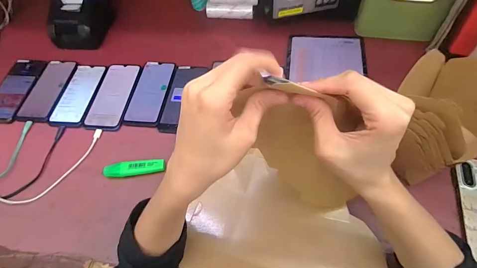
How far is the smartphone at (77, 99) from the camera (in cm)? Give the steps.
Edge pixels: (95, 66), (65, 126)
True size across the line of sight ≈ 14.3 cm
Size in the image = sqrt((95 - 65)^2 + (126 - 66)^2) = 67 px
Focal length ≈ 280 px
Distance from the camera = focal length * true size / size in the image = 280 * 14.3 / 67 = 59.8 cm
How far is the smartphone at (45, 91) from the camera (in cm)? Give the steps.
Edge pixels: (16, 119), (75, 62)
True size across the line of sight ≈ 17.8 cm
Size in the image = sqrt((75 - 16)^2 + (119 - 62)^2) = 82 px
Distance from the camera = focal length * true size / size in the image = 280 * 17.8 / 82 = 60.8 cm
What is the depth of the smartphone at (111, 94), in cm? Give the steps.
Edge pixels: (123, 65), (100, 128)
True size across the line of sight ≈ 14.2 cm
Size in the image = sqrt((123 - 100)^2 + (128 - 65)^2) = 67 px
Distance from the camera = focal length * true size / size in the image = 280 * 14.2 / 67 = 59.3 cm
